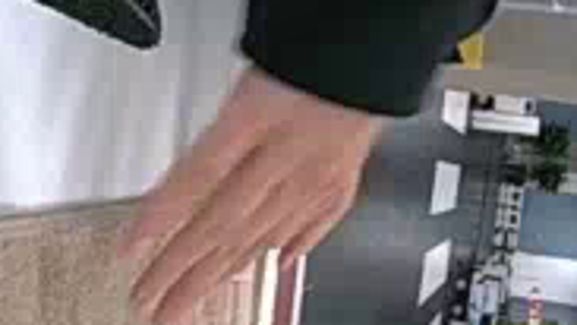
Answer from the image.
Estimate the true distance between the spot at (389, 247) and the spot at (528, 64). In meters, please.
Answer:
My estimate is 3.19 metres.
I need to know: is the spot at (402, 216) nearer the camera than the spot at (313, 272) is?
Answer:
no
Camera-to-spot at (528, 64) range? In meters, please.
Answer:
I'd say 2.03 metres.
How far is the spot at (408, 257) to the spot at (575, 33)? In meters, please.
Answer:
Somewhere around 4.09 metres.
